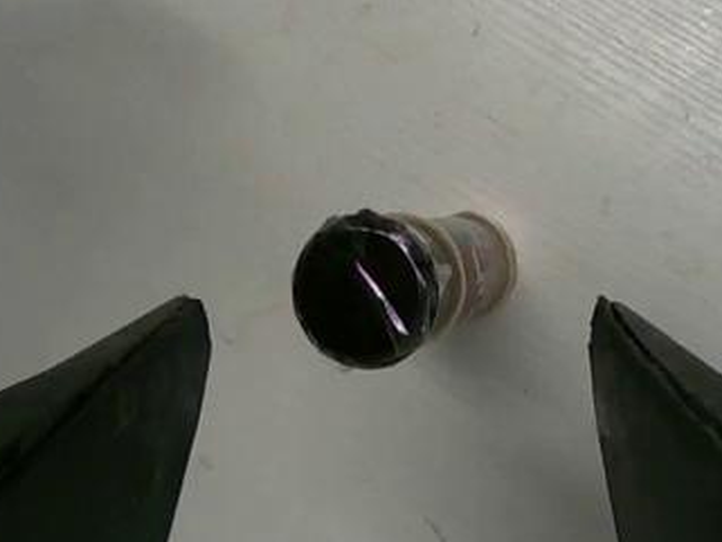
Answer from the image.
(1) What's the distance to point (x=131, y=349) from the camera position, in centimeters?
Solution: Approximately 11.9 cm.
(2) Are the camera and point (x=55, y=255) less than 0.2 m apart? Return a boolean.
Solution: False
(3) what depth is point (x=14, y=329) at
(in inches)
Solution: Roughly 16.0 in from the viewpoint.
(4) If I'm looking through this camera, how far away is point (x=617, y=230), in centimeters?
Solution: Approximately 30.8 cm.
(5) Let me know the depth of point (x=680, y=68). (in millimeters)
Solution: Roughly 295 mm from the viewpoint.
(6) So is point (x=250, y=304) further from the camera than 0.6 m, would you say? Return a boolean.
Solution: False
